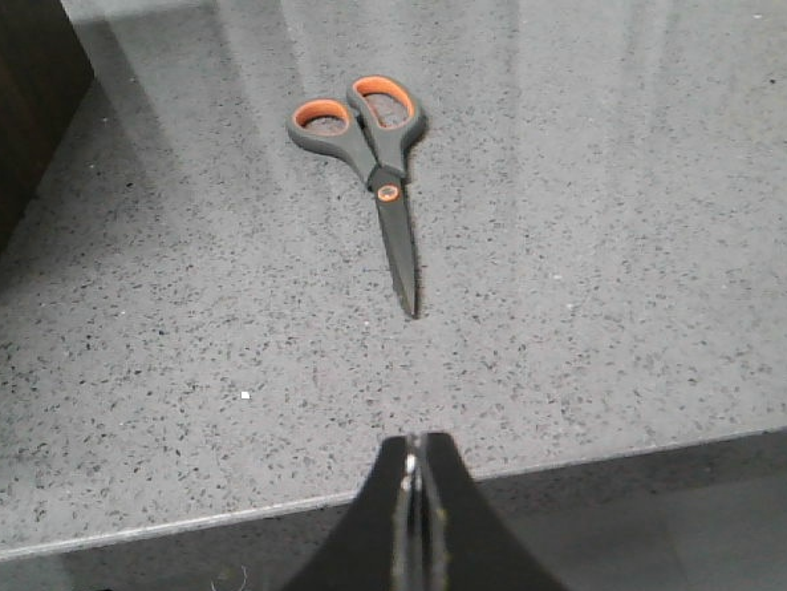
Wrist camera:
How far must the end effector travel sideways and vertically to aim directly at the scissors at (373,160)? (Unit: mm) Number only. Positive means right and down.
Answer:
-20, -20
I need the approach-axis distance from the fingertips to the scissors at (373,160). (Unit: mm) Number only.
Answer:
261
